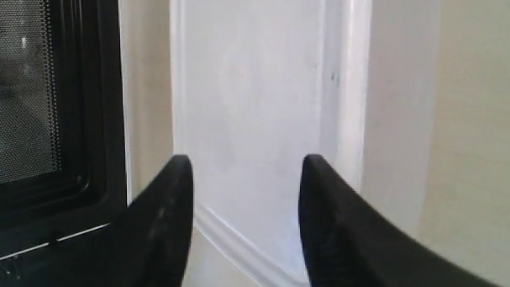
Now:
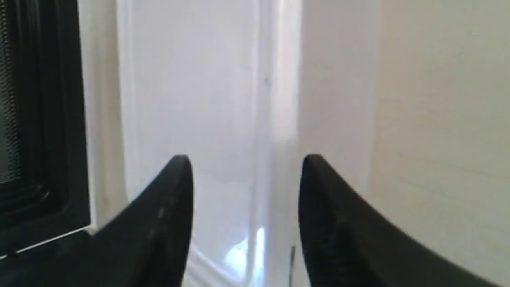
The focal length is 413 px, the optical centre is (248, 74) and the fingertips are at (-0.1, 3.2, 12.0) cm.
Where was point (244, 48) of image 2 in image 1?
[308, 46]
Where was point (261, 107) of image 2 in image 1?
[327, 103]
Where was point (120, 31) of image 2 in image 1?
[172, 30]
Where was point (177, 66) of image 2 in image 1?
[232, 63]
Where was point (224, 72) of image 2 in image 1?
[285, 70]
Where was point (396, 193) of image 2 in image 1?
[453, 192]
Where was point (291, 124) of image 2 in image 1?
[358, 122]
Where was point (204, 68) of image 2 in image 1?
[262, 66]
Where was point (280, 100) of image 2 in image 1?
[347, 98]
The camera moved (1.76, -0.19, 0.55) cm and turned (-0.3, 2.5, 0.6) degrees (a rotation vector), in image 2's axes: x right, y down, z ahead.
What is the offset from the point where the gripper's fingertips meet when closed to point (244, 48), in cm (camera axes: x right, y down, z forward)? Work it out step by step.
In image 1: (308, 46)
Lens distortion: small
With the camera's turn undone = (308, 46) rotated by (0.3, -2.5, -0.6) degrees = (289, 43)
Disparity in x = 289 - 244 = 45 px
Pixels from centre = 289 - 248 = 41 px
Depth = (focal length × move right - pixels from centre × move ahead) / disparity = (413 × 1.76 - 41 × 0.55) / 45 = (726.88 - 22.55) / 45 = 704.33 / 45 = 15.7 cm
Right of the camera = (x - centre x) × depth / focal length = (244 - 248) × 15.7 / 413 = -0.2 cm
Down from the camera = (y - centre y) × depth / focal length = (48 - 74) × 15.7 / 413 = -1.0 cm
Offset = (right, down, depth) - fingertips = (-0.2, -1.0, 15.7) - (-0.1, 3.2, 12.0) = (-0.1, -4.2, 3.7) cm
Would closing now pinch that exact spot? no
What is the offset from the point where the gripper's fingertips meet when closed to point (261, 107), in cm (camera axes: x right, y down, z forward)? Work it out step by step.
In image 1: (327, 103)
Lens distortion: small
With the camera's turn undone = (327, 103) rotated by (0.3, -2.5, -0.6) degrees = (309, 100)
Disparity in x = 309 - 261 = 48 px
Pixels from centre = 309 - 248 = 61 px
Depth = (focal length × move right - pixels from centre × move ahead) / disparity = (413 × 1.76 - 61 × 0.55) / 48 = (726.88 - 33.55) / 48 = 693.33 / 48 = 14.4 cm
Right of the camera = (x - centre x) × depth / focal length = (261 - 248) × 14.4 / 413 = 0.5 cm
Down from the camera = (y - centre y) × depth / focal length = (107 - 74) × 14.4 / 413 = 1.2 cm
Offset = (right, down, depth) - fingertips = (0.5, 1.2, 14.4) - (-0.1, 3.2, 12.0) = (0.6, -2.0, 2.4) cm
Would closing now pinch that exact spot? no
